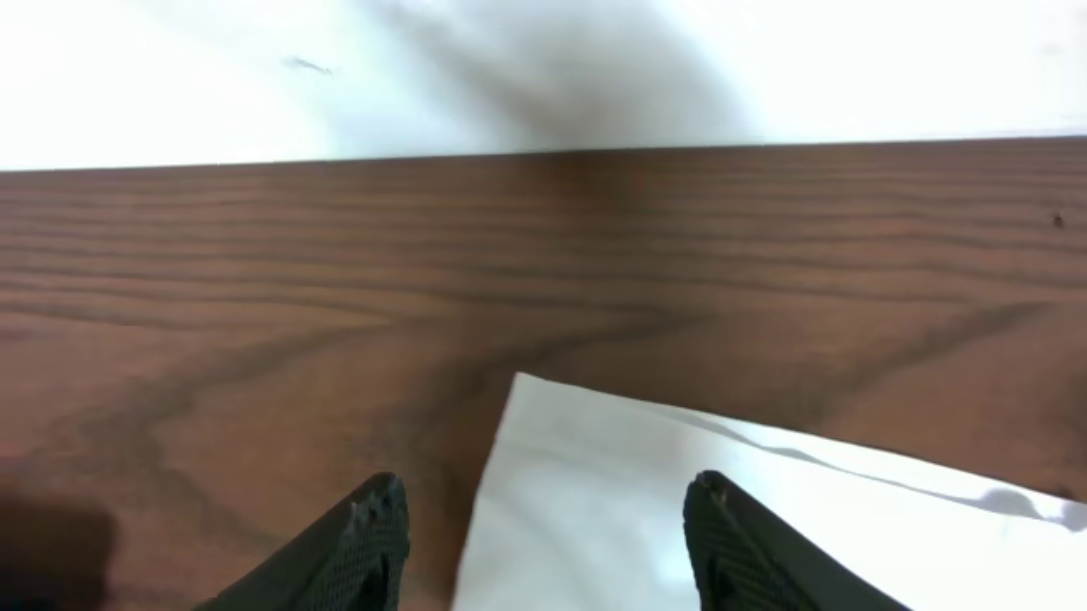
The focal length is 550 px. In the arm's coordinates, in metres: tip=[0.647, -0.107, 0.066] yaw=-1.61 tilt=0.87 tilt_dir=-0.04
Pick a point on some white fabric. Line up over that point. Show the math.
White fabric: pixel (574, 545)
Going straight down, the gripper lands at: (543, 518)
Error right in the picture ≈ 0.009 m
Error up in the picture ≈ -0.008 m
Picture right, in the arm's axes = (cos(yaw), sin(yaw)) = (cos(-1.61), sin(-1.61)) = (-0.039, -0.999)
Picture up, in the arm's axes = (-sin(yaw), cos(yaw)) = (0.999, -0.039)
Move = error right × picture right + error up × picture up = 0.009 × (-0.039, -0.999) + (-0.008) × (0.999, -0.039) = (-0.008, -0.009) m
Goal = tip + move = (0.647, -0.107) + (-0.008, -0.009) = (0.639, -0.116) m
Distance to move = √((-0.008)² + (-0.009)²) = 0.012 m
Already lined up (within 0.02 m)? 0.012 < 0.02, so yes
